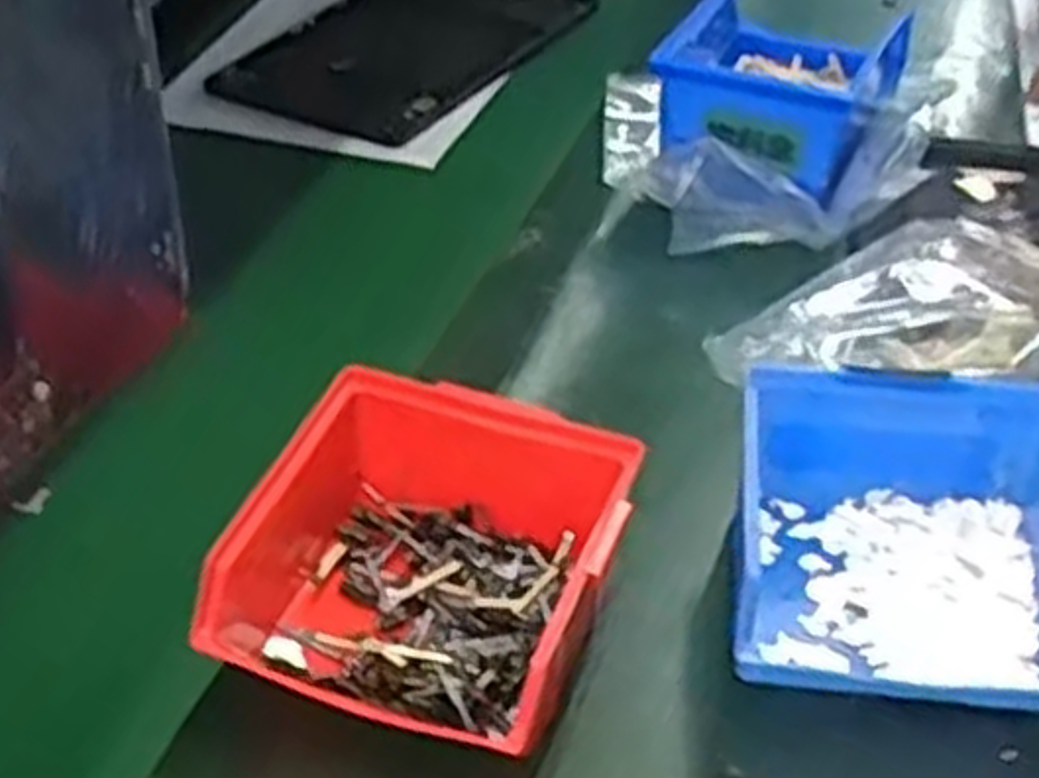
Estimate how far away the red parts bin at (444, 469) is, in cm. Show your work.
Endpoints: (240, 506), (593, 623)
Real size ≈ 13.5 cm
Size in pixels = sqrt((593 - 240)^2 + (623 - 506)^2) = 372 px
Focal length ≈ 1400 px
Depth = focal length * real size / size in pixels = 1400 * 13.5 / 372 = 50.8 cm
